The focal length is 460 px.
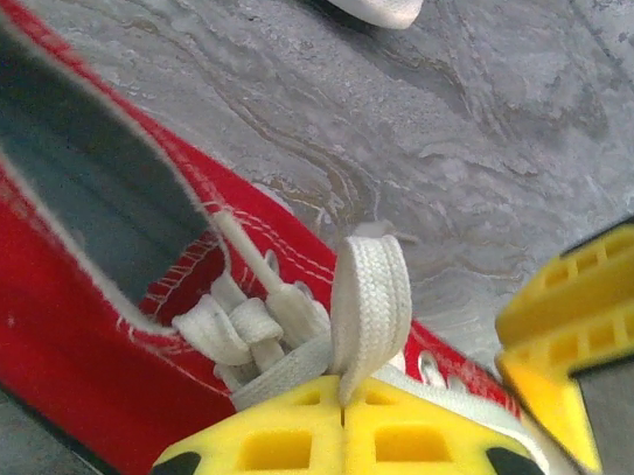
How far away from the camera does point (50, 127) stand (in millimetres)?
147

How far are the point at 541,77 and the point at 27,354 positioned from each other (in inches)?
17.26

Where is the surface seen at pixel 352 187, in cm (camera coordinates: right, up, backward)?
(1.6, 2.3, -21.3)

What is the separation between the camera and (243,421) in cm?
7.3

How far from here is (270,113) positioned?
0.207 metres

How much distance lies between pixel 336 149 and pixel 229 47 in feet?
0.226

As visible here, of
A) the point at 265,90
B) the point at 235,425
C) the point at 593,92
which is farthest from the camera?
the point at 593,92

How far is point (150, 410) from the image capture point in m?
0.117

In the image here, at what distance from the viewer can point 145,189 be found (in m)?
0.147

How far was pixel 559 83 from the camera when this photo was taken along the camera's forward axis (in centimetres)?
42.8

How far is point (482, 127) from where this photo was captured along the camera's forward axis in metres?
0.306

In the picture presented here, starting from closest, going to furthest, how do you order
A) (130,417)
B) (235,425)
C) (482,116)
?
(235,425)
(130,417)
(482,116)

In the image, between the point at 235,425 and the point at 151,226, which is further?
the point at 151,226

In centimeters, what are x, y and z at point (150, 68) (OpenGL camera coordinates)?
(-6.7, 6.8, -18.3)

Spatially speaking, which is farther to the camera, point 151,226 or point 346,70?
point 346,70

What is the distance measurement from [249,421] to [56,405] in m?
0.072

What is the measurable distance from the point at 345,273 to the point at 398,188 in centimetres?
15.9

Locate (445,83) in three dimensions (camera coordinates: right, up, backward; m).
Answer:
(0.087, 0.105, -0.306)

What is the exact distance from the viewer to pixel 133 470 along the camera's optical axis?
4.55 inches

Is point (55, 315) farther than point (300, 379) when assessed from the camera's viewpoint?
Yes

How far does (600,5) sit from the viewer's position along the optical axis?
0.623m

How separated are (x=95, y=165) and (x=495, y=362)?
147mm
